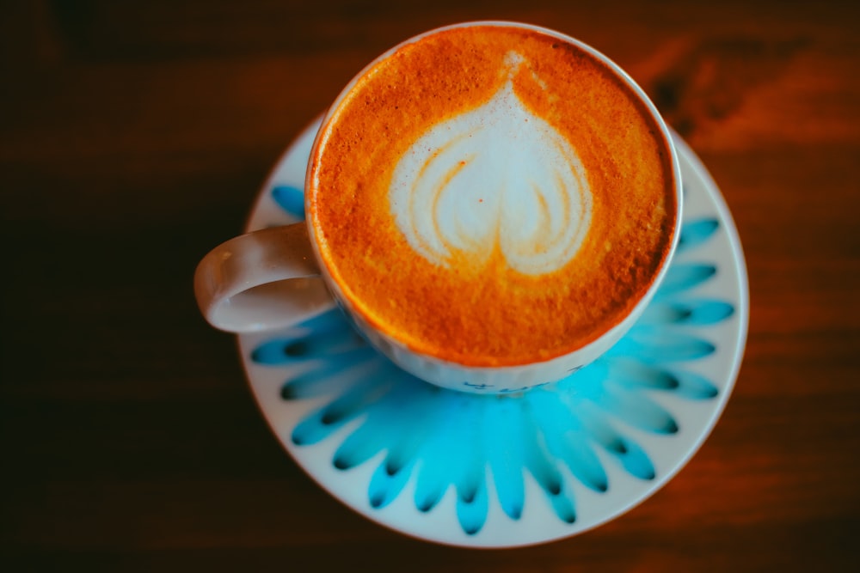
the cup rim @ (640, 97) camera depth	22.7 cm
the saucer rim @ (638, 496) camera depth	24.7 cm
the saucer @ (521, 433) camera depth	25.5 cm
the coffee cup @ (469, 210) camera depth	22.1 cm
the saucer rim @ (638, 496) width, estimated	14.6 cm
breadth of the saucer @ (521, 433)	13.4 cm
